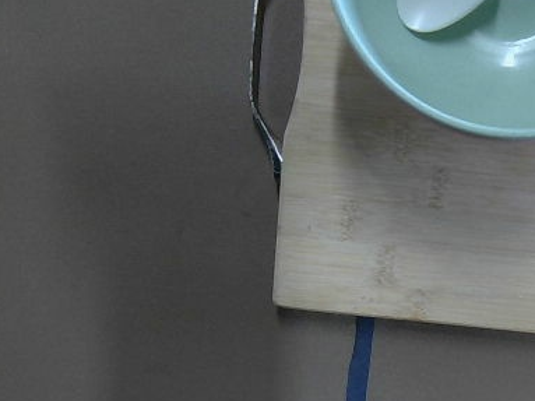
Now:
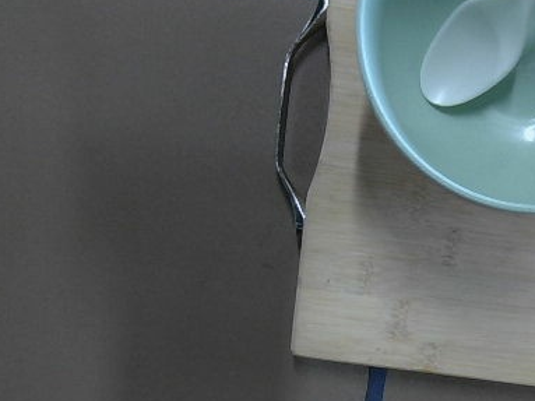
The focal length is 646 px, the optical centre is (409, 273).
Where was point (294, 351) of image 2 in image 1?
[276, 301]
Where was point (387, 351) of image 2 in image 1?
[373, 299]
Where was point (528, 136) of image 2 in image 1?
[515, 59]
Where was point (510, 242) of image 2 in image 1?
[500, 181]
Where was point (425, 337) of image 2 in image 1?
[412, 284]
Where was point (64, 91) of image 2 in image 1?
[25, 34]
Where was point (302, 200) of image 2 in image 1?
[279, 142]
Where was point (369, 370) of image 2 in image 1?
[356, 321]
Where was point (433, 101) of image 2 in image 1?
[411, 27]
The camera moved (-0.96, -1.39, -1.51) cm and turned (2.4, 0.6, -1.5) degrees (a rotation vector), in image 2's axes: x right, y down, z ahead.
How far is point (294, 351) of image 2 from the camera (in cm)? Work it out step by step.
Same point in image 1: (276, 301)
Lens distortion: small
With the camera's turn undone = (276, 301) rotated by (-2.4, -0.6, 1.5) degrees = (268, 325)
Shift in x = 268 - 294 = -26 px
Pixels from centre = 268 - 409 = -141 px
Depth = (focal length * move right - pixels from centre * move ahead) / shift = (646 * (-0.96) - (-141) * (-1.51)) / (-26) = (-620.16 - 212.91) / (-26) = -833.07 / (-26) = 32.0 cm
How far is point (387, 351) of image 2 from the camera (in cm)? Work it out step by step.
Same point in image 1: (373, 299)
Lens distortion: small
With the camera's turn undone = (373, 299) rotated by (-2.4, -0.6, 1.5) degrees = (365, 325)
Shift in y = 325 - 351 = -26 px
Pixels from centre = 325 - 273 = 52 px
Depth = (focal length * move down - pixels from centre * move ahead) / shift = (646 * (-1.39) - 52 * (-1.51)) / (-26) = (-897.94 - (-78.52)) / (-26) = -819.42 / (-26) = 31.5 cm
